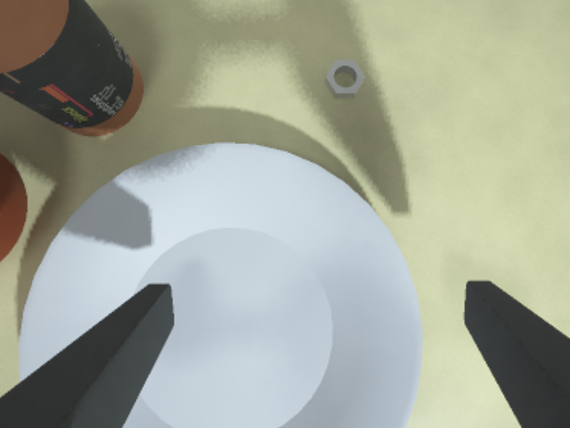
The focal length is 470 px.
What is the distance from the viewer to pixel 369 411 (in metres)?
0.20

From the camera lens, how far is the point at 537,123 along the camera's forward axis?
221 millimetres

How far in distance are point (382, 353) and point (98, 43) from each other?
0.17m

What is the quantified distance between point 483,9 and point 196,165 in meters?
0.16

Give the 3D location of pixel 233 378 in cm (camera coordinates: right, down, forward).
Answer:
(-2.2, 7.1, 20.9)

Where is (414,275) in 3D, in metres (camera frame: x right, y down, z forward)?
(0.060, 0.028, 0.216)

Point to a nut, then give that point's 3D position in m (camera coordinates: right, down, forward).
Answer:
[344, 69], at (0.029, -0.070, 0.221)

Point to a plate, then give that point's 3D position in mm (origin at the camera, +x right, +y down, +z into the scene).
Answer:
(249, 330), at (-15, 51, 211)

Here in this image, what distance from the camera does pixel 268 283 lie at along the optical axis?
0.697 feet

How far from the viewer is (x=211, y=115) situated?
22.4cm

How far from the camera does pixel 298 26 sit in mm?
227

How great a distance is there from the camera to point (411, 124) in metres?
0.22

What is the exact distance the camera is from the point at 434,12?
227 millimetres

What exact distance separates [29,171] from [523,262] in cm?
23.4

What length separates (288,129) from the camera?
0.22 meters
